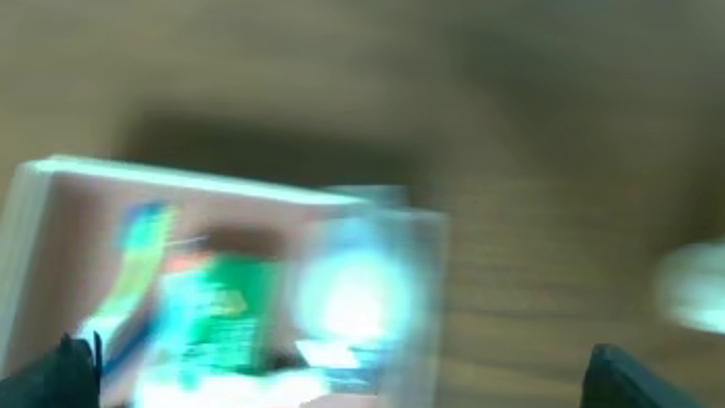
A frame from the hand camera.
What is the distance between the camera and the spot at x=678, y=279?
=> 43.1 centimetres
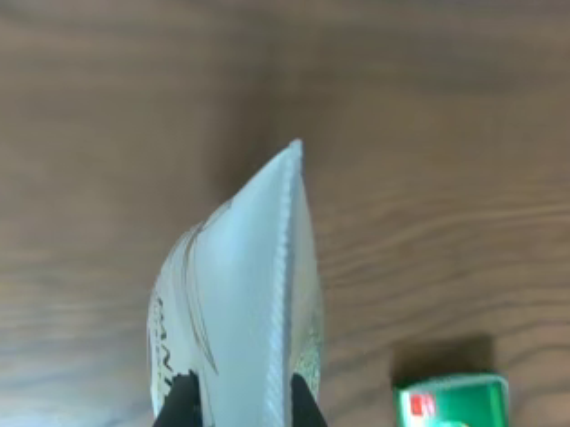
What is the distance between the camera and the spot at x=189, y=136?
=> 31.6 centimetres
